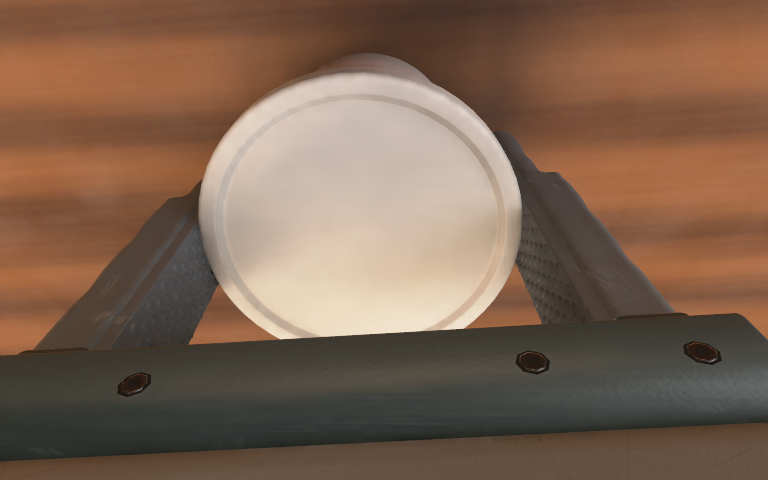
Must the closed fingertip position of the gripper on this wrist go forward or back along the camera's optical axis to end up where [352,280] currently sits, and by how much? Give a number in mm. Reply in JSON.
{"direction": "back", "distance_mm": 50}

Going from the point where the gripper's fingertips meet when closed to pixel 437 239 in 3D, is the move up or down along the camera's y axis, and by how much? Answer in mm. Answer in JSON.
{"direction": "down", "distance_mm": 29}

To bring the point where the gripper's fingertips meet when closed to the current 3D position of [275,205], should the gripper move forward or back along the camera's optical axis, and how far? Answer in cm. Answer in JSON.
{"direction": "back", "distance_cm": 6.3}

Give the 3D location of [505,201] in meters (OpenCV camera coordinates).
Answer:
(0.034, -0.011, 0.141)

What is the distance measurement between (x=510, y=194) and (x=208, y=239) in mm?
88

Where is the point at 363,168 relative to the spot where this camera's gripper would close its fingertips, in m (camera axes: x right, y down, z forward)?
(0.001, 0.010, -0.068)

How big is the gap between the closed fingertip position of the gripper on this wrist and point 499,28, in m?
0.079

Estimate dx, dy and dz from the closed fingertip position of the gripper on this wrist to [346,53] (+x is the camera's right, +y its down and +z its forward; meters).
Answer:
(-0.009, -0.049, 0.005)

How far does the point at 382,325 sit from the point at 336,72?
0.081 meters

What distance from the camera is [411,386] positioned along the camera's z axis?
70 mm

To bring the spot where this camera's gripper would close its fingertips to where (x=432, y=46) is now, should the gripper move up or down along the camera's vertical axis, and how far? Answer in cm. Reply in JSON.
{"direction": "up", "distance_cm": 5.1}

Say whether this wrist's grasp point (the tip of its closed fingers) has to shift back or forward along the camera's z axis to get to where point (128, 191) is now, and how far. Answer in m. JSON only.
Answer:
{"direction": "forward", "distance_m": 0.035}

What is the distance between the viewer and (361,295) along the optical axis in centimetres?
15.9

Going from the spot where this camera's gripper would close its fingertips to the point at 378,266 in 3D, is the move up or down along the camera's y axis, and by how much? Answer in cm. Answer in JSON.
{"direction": "down", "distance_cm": 3.7}

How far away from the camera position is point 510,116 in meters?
0.224

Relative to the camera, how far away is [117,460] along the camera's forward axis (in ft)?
0.206

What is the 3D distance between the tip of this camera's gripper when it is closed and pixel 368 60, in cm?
4.3

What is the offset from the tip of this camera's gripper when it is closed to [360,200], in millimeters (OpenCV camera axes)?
(0, 18, -64)

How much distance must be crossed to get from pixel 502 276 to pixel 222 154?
88 mm

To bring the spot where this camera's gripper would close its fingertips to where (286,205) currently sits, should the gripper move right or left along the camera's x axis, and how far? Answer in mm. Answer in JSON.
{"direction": "left", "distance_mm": 21}
